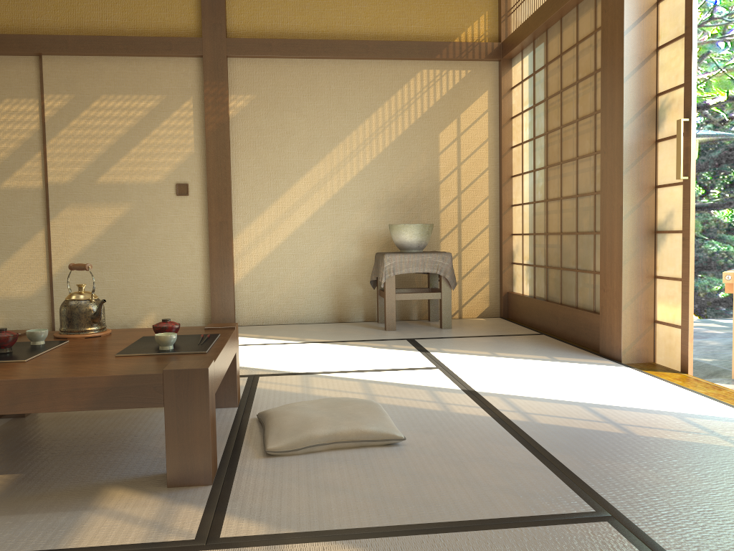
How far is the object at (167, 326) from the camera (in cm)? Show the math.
Edges: (152, 326), (180, 325)
Actual span ≈ 10.4 cm
Apparent span = √((180 − 152)² + (326 − 325)²) = 28 px
Focal length ≈ 640 px
Distance = focal length × actual span / apparent span = 640 × 10.4 / 28 = 237.7 cm
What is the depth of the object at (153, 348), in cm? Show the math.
Edges: (116, 356), (219, 334)
Actual span ≈ 38.8 cm
Apparent span = √((219 − 116)² + (356 − 334)²) = 105 px
Distance = focal length × actual span / apparent span = 640 × 38.8 / 105 = 236.5 cm
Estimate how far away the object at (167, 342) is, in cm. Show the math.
Edges: (154, 336), (177, 336)
Actual span ≈ 7.9 cm
Apparent span = 177 − 154 = 23 px
Distance = focal length × actual span / apparent span = 640 × 7.9 / 23 = 219.8 cm
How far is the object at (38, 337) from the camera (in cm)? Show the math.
Edges: (25, 333), (48, 333)
Actual span ≈ 8.3 cm
Apparent span = 48 − 25 = 23 px
Distance = focal length × actual span / apparent span = 640 × 8.3 / 23 = 231.0 cm
